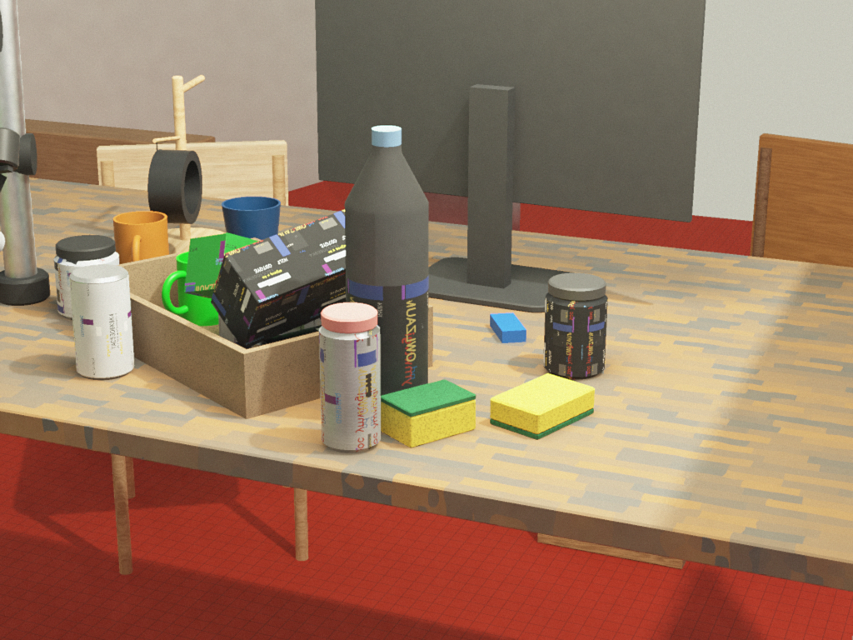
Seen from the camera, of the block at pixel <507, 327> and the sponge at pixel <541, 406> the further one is the block.
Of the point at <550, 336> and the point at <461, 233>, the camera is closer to the point at <550, 336>.
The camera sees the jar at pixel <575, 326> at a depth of 1.67 m.
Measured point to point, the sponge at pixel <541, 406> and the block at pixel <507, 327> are 0.29 m apart.
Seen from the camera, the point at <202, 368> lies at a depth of 1.64 m.
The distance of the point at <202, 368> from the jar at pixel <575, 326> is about 0.42 m.
